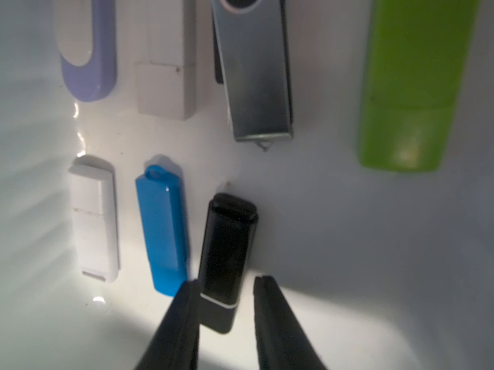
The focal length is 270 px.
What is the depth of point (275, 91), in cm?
7.2
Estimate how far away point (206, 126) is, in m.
0.092
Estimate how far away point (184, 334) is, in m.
0.068
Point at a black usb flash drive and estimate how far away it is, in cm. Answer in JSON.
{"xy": [227, 248], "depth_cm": 9.2}
